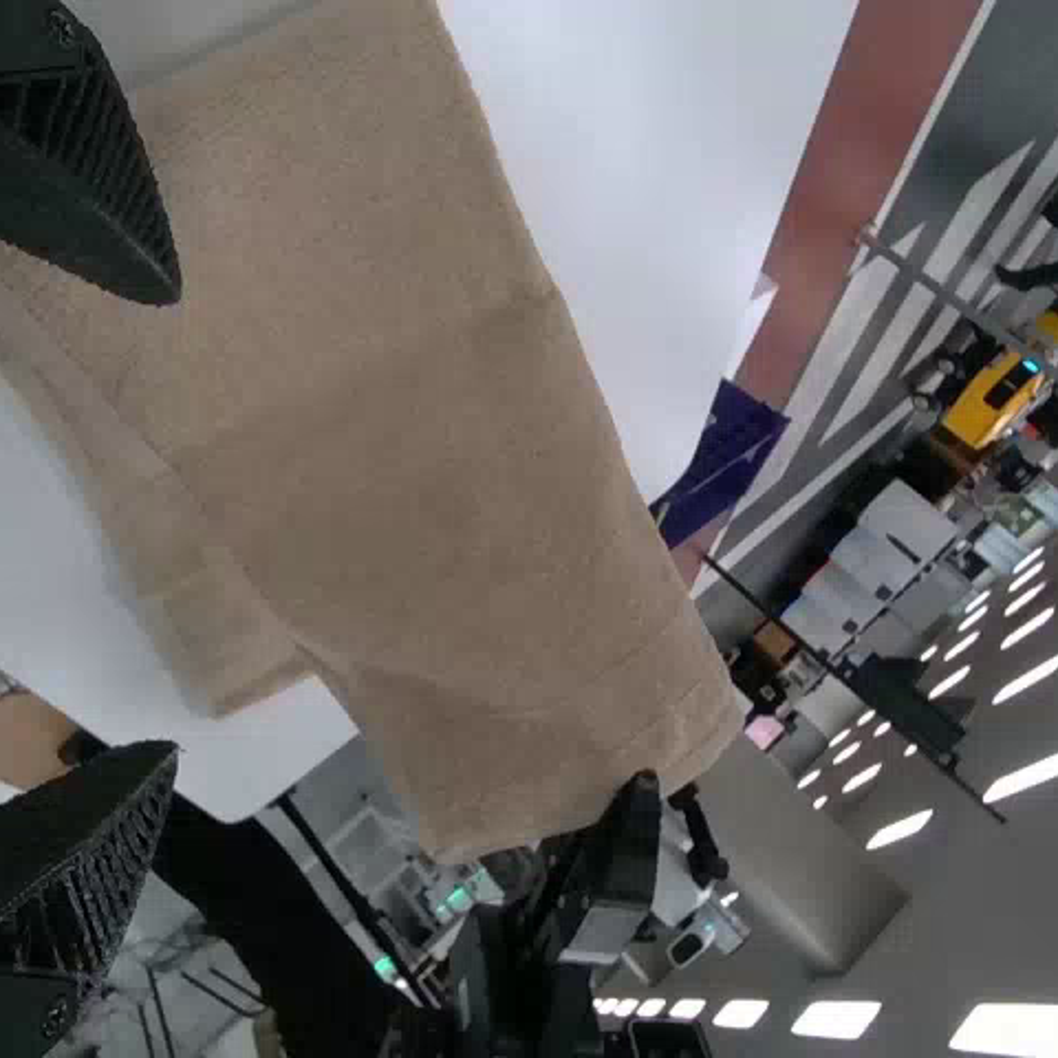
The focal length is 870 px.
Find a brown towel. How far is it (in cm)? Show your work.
Position in the image: (351, 463)
Edges: (154, 85), (531, 838)
Span in the image = √((531 − 154)² + (838 − 85)²) = 842 px
True span ≈ 31.0 cm
Depth = focal length × true span ÷ span in the image = 870 × 31.0 ÷ 842 = 32.0 cm
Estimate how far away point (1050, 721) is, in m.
6.365
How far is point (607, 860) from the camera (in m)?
0.353
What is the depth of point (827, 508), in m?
8.009
